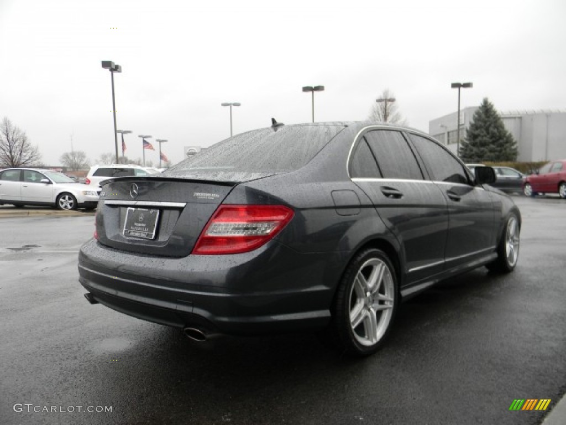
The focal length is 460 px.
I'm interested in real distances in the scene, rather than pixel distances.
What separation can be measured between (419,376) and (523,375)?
2.01 feet

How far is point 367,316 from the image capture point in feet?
9.95

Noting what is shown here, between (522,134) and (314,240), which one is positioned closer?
(314,240)

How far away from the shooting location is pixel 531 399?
2.45 m

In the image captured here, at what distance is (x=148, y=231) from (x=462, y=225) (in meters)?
2.74

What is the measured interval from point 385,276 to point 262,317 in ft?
3.51

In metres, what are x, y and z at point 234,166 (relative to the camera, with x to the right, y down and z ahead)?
(-0.33, -0.30, 3.10)

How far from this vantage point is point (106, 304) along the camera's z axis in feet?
9.62

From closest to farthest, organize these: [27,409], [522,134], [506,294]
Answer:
1. [27,409]
2. [506,294]
3. [522,134]

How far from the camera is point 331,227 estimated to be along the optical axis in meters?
2.68

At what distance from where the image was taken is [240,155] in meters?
3.35

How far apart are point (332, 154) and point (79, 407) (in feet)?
6.70

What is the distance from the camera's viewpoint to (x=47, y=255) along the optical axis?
270 inches

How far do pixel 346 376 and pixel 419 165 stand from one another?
6.14 ft

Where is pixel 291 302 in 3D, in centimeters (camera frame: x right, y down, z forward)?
(4, 49, 254)

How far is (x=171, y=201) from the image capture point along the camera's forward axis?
2.65 metres

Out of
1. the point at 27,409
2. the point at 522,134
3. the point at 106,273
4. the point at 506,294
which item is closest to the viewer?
the point at 27,409

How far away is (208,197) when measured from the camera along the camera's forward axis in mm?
2545

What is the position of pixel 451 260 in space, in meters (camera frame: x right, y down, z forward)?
(1.43, 0.41, 3.95)

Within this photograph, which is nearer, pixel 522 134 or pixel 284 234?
pixel 284 234

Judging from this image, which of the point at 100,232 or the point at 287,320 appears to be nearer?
the point at 287,320

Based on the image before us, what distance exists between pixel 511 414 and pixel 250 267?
149 centimetres

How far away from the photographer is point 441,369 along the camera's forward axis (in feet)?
9.21
